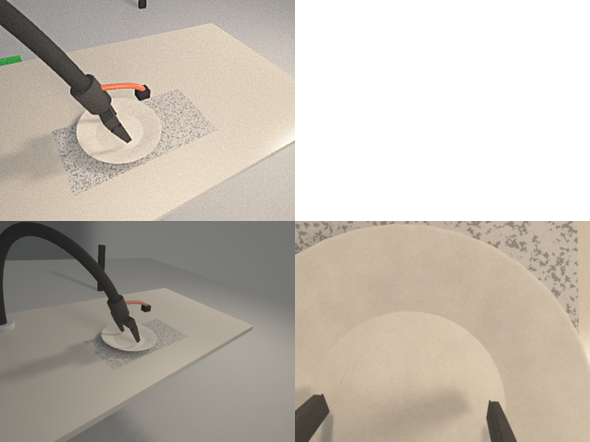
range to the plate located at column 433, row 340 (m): 0.13
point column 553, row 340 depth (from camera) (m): 0.11
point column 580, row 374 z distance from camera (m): 0.11
